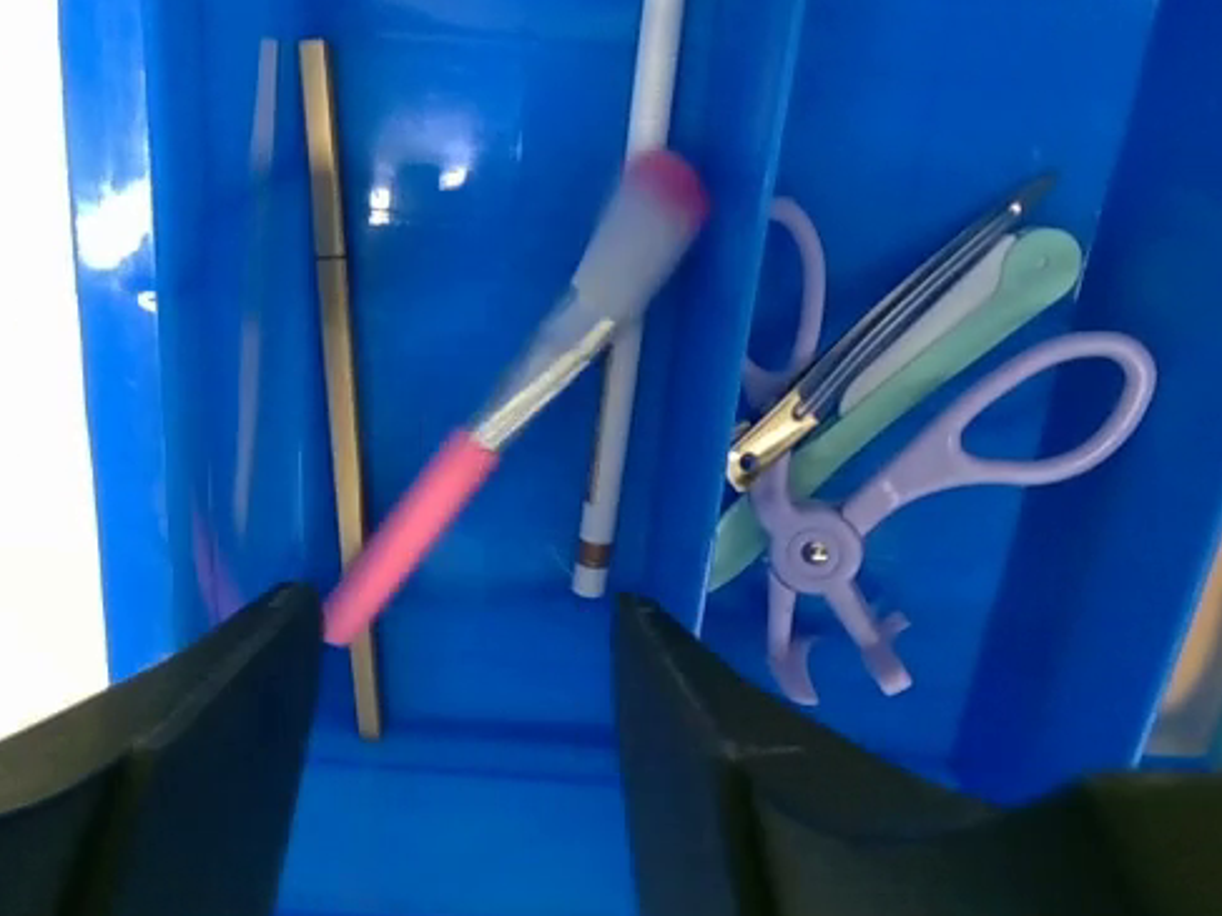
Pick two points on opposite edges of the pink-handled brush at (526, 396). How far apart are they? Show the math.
Physical span ≈ 12.4 cm
Edge pixels: (367, 631), (686, 162)
Span in the image = √((686 − 367)² + (631 − 162)²) = 567 px
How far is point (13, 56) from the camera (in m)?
0.192
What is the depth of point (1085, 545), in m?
0.193
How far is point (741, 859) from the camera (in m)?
0.072
